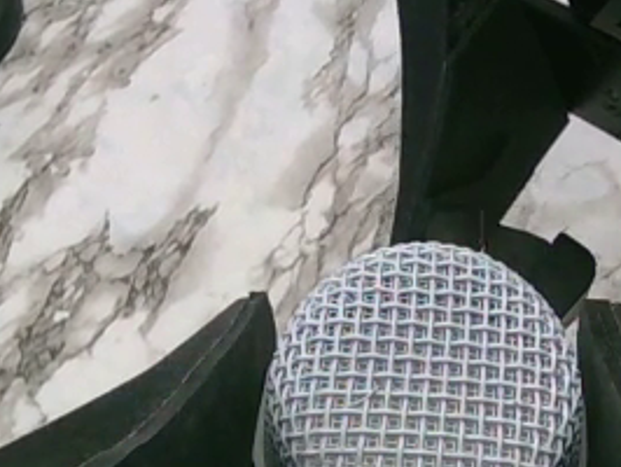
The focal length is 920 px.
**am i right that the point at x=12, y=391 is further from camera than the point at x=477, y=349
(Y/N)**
Y.

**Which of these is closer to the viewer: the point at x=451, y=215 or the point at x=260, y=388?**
The point at x=260, y=388.

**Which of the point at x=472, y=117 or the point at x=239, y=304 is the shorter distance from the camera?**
The point at x=239, y=304.

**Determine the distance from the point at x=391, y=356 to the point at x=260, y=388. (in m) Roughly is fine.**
0.02 metres.

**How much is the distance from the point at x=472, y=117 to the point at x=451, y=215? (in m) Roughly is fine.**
0.03 metres.

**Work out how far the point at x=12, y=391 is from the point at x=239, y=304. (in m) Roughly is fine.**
0.36 metres.

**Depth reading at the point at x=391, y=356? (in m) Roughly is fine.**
0.12 metres.

